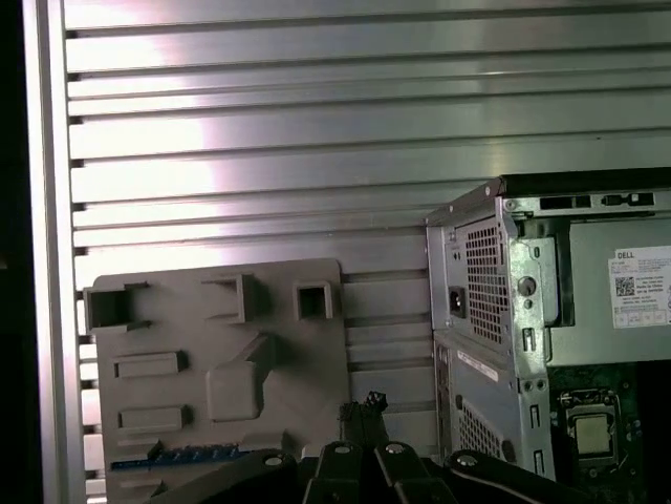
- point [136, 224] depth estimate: 0.373 meters
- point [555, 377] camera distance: 0.361 meters
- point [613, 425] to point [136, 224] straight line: 0.457 meters
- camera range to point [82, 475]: 0.364 meters
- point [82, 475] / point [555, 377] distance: 0.426 meters
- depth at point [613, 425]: 0.357 meters
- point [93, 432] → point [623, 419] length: 0.469 meters
